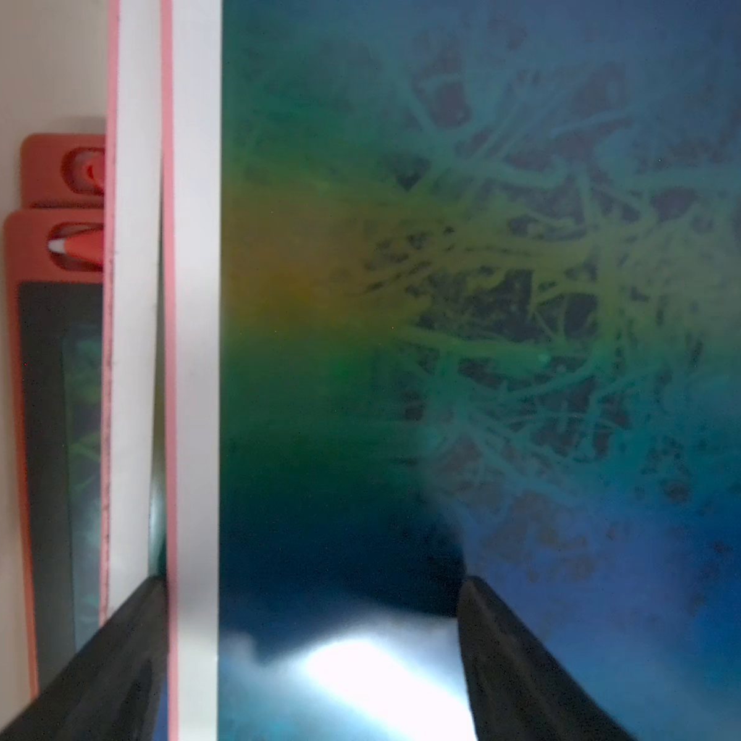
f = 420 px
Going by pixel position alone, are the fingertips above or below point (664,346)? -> below
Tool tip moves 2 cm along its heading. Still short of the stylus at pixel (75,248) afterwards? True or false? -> true
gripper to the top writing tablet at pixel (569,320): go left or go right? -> right
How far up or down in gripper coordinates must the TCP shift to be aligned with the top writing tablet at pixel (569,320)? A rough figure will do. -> up: 6 cm
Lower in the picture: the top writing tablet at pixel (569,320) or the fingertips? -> the fingertips
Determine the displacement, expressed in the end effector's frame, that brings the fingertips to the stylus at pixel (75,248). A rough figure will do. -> left: 6 cm, then up: 7 cm, then forward: 4 cm
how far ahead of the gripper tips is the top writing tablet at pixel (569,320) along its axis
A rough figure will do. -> about 2 cm
